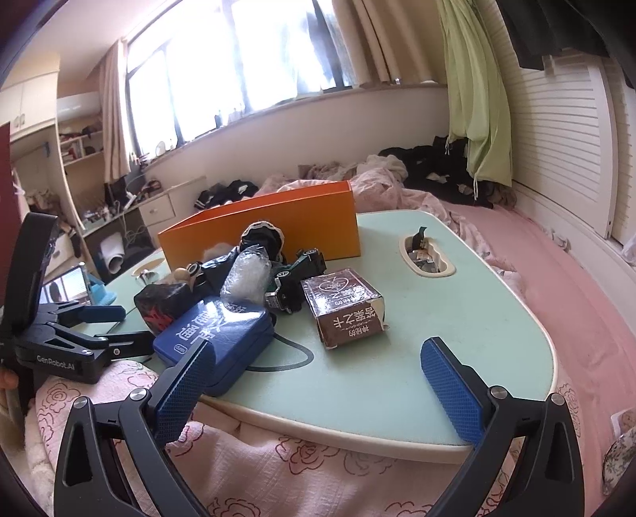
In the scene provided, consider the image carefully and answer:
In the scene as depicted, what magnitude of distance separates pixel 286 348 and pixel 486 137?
96.4 centimetres

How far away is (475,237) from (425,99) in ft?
3.241

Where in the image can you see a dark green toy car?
(296,278)

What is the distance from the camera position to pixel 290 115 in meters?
1.276

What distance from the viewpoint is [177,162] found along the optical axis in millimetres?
1599

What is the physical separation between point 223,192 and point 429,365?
1.632 m

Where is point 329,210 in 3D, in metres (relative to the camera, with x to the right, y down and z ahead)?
(0.011, -0.057, 0.229)

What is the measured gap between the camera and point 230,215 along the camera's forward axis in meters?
0.249

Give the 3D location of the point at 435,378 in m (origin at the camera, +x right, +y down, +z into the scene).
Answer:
(0.051, 0.047, 0.090)

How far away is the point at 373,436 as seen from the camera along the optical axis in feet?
0.266

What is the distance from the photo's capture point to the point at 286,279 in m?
0.171

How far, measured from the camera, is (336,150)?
1319mm

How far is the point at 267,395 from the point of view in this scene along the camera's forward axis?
4.37 inches

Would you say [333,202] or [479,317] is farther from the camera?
[333,202]

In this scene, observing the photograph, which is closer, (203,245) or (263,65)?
(203,245)

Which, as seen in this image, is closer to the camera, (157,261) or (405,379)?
(405,379)

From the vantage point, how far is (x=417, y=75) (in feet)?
2.959

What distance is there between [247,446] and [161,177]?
2261 mm
